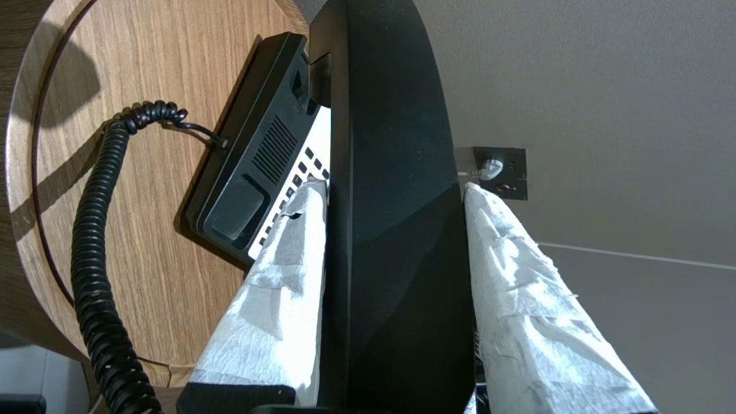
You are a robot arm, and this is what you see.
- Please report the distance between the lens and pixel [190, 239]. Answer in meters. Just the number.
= 0.397
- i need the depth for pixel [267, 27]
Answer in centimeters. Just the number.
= 45.4
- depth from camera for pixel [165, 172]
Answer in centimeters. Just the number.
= 36.4
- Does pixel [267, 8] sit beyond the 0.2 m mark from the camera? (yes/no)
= Yes
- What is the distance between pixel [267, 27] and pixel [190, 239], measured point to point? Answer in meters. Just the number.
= 0.225
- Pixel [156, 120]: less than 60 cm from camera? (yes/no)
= Yes
